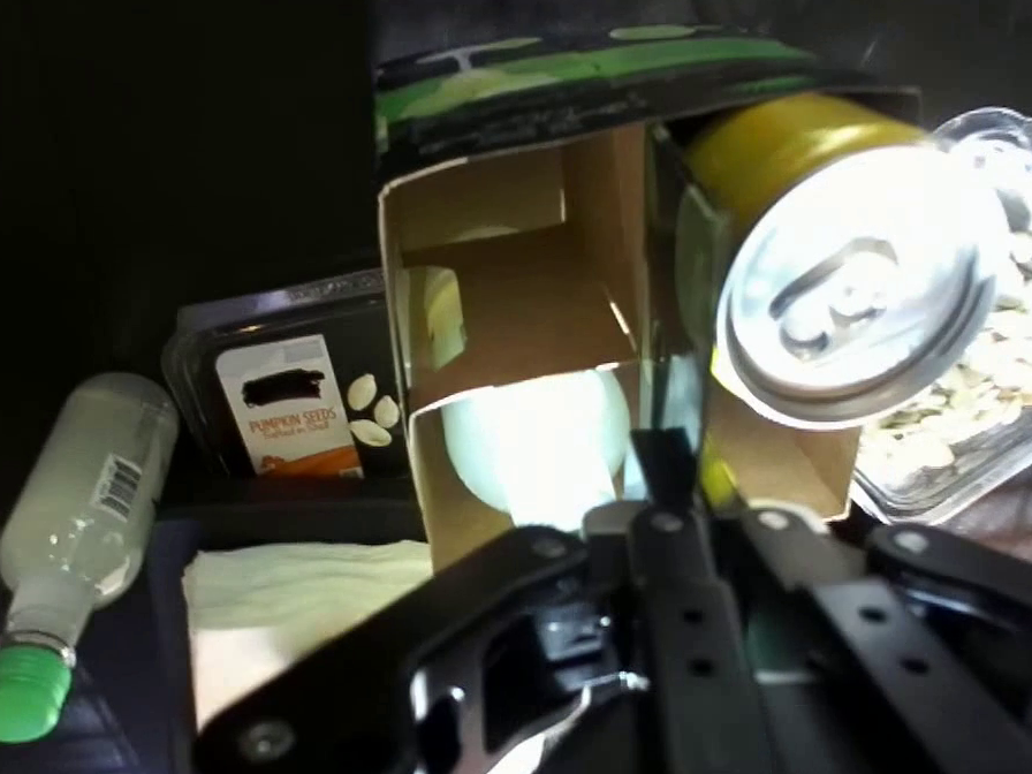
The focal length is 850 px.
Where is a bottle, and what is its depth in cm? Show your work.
Position in the image: (70, 551)
Opposite edges: (3, 529), (126, 587)
Size in pixels = √((126 - 3)² + (587 - 529)²) = 136 px
True size ≈ 4.7 cm
Depth = focal length × true size / size in pixels = 850 × 4.7 / 136 = 29.4 cm
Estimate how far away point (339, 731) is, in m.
0.086
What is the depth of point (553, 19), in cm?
32.9
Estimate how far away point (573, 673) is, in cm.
12.3
